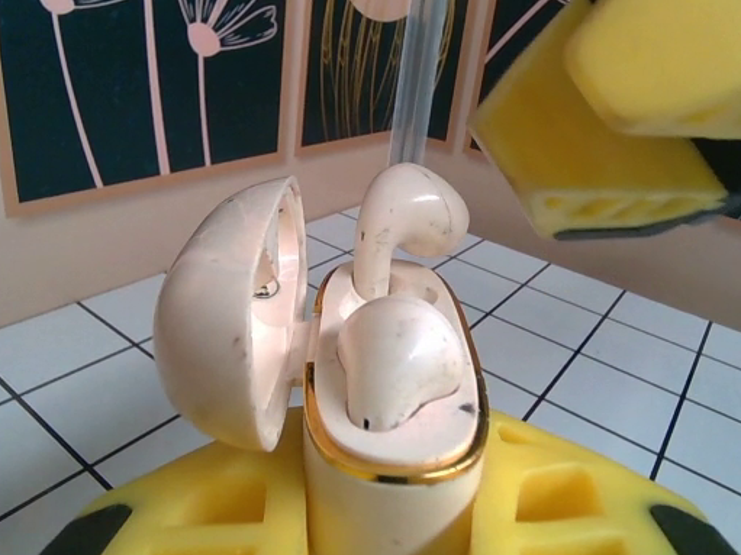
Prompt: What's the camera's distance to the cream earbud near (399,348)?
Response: ~6.7 centimetres.

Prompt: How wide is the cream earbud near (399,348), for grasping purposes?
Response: ~1.5 centimetres.

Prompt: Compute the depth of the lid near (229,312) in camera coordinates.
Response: ~6.8 centimetres.

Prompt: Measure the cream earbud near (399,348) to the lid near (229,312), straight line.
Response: ~2.0 centimetres.

